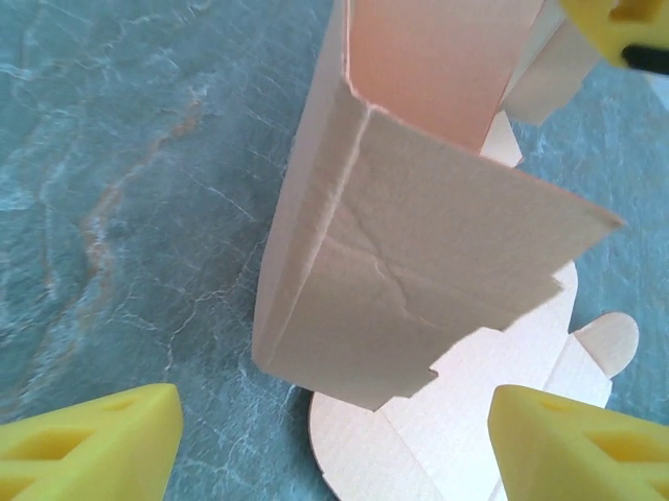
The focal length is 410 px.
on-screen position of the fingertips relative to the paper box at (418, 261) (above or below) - below
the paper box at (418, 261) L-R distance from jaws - right: 15 millimetres
